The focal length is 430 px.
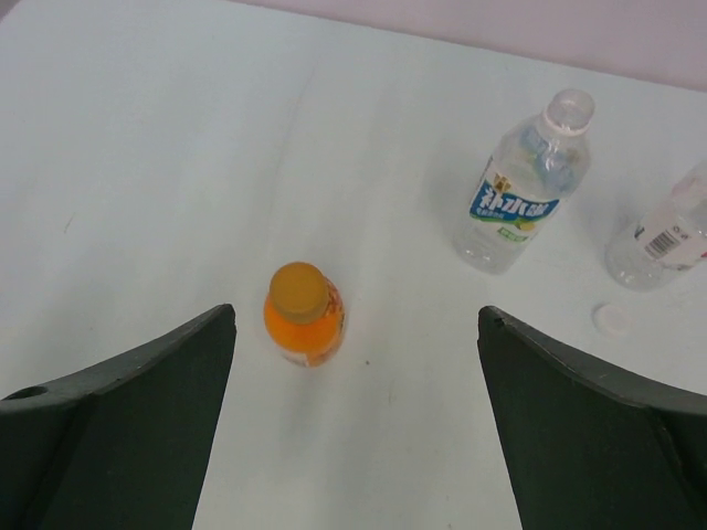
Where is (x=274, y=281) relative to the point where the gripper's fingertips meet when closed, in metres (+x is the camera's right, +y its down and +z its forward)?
(-0.056, -0.008, 0.147)

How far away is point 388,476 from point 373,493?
0.67 inches

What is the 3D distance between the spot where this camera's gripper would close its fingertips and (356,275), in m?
0.278

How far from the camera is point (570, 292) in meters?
0.428

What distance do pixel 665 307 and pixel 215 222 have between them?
1.514ft

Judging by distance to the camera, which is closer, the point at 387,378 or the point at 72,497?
the point at 72,497

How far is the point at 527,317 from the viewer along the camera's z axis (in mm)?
415

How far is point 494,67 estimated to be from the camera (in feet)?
1.828

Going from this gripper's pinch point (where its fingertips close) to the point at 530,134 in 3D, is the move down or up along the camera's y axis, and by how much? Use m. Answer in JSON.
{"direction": "up", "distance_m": 0.112}

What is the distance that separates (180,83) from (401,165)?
0.966ft

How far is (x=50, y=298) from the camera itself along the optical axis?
0.406 meters

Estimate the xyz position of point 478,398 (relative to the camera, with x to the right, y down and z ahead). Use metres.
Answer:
(0.106, 0.115, 0.381)

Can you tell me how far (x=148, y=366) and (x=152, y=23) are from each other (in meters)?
0.639

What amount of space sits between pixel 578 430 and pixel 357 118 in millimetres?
482

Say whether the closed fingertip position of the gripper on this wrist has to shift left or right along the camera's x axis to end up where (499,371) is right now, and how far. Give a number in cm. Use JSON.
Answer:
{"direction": "right", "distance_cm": 4.3}

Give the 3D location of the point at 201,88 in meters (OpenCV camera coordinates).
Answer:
(-0.193, -0.220, 0.528)

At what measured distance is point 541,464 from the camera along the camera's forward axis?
0.322 ft

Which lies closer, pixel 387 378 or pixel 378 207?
pixel 387 378

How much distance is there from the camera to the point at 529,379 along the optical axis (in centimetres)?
10.5

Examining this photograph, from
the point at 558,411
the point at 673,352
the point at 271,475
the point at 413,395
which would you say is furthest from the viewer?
the point at 673,352

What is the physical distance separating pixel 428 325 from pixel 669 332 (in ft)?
0.775

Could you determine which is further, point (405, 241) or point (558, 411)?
point (405, 241)

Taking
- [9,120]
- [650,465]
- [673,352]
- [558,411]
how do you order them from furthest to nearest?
[9,120]
[673,352]
[558,411]
[650,465]

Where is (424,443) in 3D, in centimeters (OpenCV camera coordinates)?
(5.6, 14.8, 36.4)

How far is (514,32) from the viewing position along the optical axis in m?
0.554

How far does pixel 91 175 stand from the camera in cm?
46.8

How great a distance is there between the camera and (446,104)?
528mm
